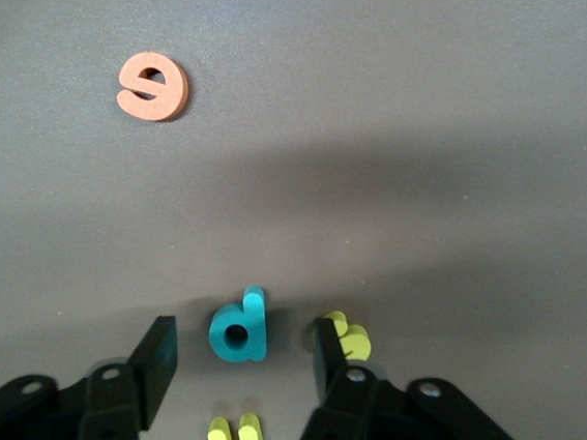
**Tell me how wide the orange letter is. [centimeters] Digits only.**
2.7

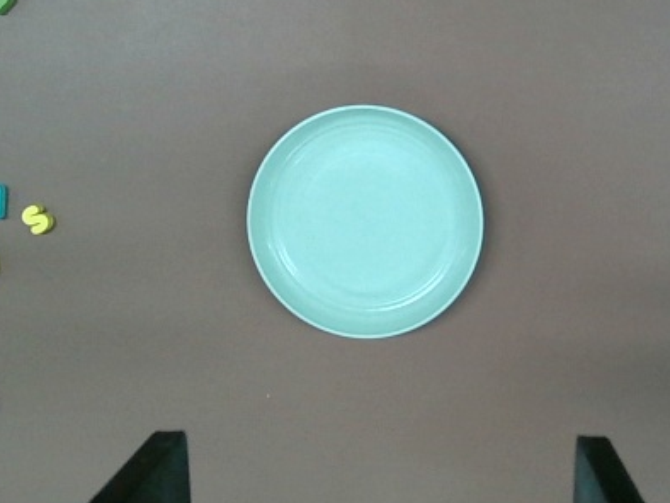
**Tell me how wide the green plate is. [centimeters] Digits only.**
19.9

